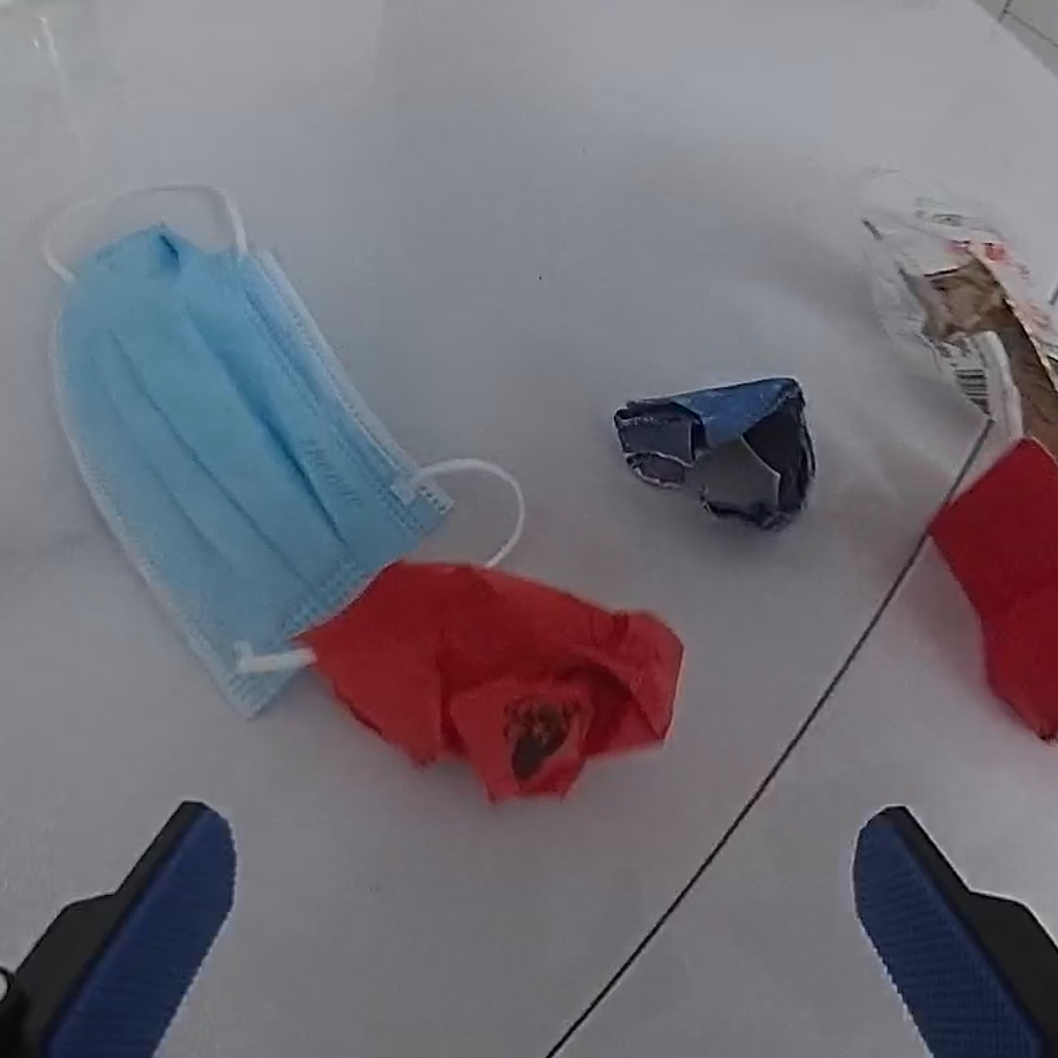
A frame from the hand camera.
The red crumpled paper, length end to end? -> 2.9 inches
